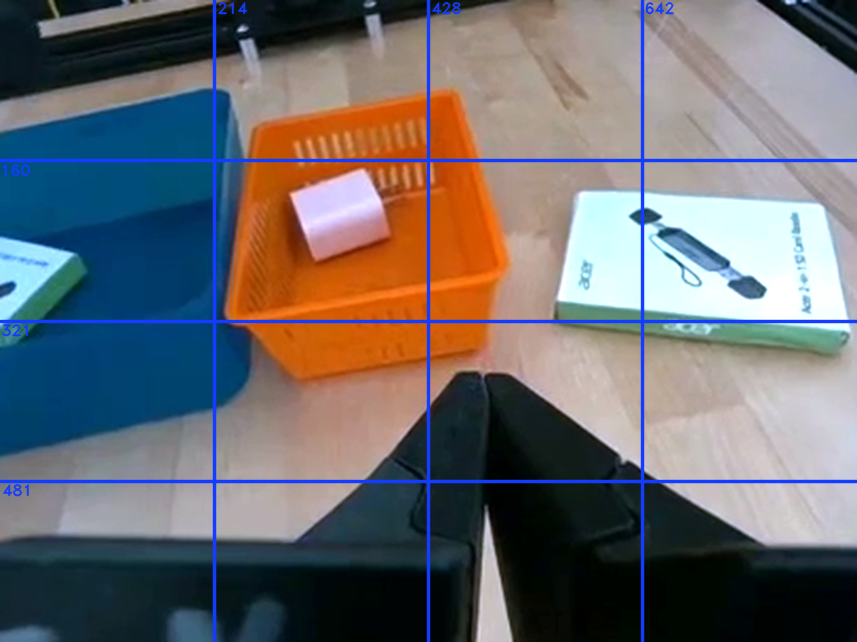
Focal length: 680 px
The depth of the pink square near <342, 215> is 35.1 cm.
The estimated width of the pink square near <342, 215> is 4.5 cm.
